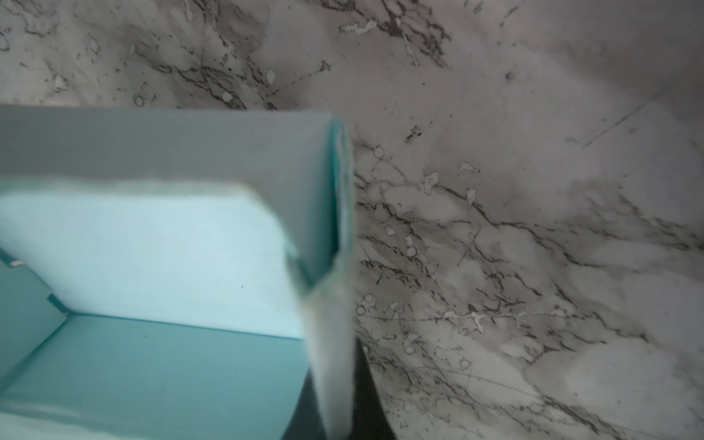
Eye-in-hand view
From this vantage point, how far off is the surface at column 384, row 409? Round it.
Answer:
about 0.14 m
From this vantage point, how far off is the surface at column 541, row 296? Round it.
Answer:
about 0.12 m
From this vantage point, how far off is the surface at column 137, row 327? Round it.
Answer:
about 0.12 m
From this vantage point, how far off is the surface at column 520, row 308? Round it.
Answer:
about 0.12 m
